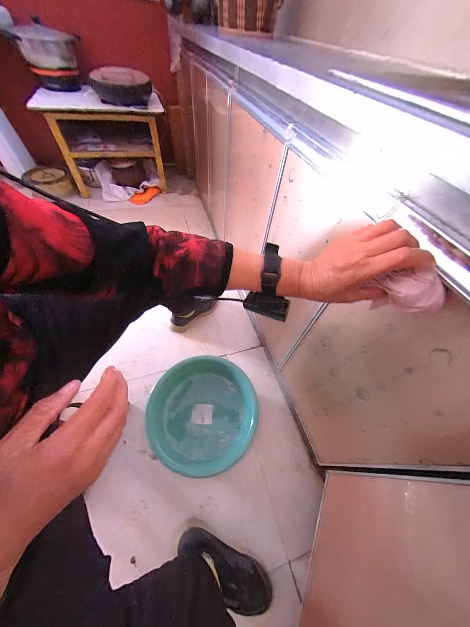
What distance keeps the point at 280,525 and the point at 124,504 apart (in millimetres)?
447

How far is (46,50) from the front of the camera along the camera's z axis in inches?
42.61

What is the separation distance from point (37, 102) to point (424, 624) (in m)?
2.488

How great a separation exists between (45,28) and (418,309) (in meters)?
2.076

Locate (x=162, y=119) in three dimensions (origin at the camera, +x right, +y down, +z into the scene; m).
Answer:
(-0.497, -1.324, 1.434)

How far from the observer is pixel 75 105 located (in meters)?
1.185

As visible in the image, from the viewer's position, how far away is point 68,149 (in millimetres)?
1330

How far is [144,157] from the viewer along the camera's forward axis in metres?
1.523

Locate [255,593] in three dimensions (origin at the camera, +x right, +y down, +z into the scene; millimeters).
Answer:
(46, 630, 471)

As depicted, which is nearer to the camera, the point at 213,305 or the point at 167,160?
the point at 213,305

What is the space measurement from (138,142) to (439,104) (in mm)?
1654

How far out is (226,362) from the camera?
2.470 ft

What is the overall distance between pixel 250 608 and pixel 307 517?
0.235 metres

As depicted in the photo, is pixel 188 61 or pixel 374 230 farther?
pixel 188 61

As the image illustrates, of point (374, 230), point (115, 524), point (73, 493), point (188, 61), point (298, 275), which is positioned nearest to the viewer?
point (73, 493)

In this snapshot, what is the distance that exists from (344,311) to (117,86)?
1798 mm

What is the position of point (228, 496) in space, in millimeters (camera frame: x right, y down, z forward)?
(-19, 544, 623)

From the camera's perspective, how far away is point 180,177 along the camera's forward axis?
1.825 meters

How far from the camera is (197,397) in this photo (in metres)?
0.760

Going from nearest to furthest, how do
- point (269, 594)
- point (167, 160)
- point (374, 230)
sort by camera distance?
point (374, 230)
point (269, 594)
point (167, 160)

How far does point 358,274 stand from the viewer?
0.754 ft

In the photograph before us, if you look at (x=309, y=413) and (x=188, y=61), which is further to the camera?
(x=188, y=61)

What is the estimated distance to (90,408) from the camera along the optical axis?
18.0 centimetres
